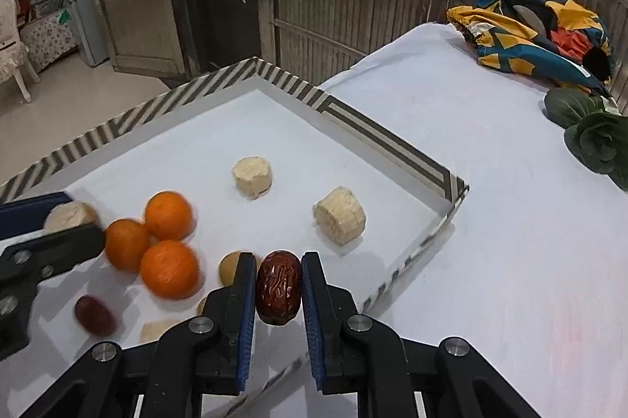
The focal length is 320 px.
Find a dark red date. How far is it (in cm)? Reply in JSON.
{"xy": [279, 274], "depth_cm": 11.2}
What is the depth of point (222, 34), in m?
1.586
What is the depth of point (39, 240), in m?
0.108
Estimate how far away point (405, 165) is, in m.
0.206
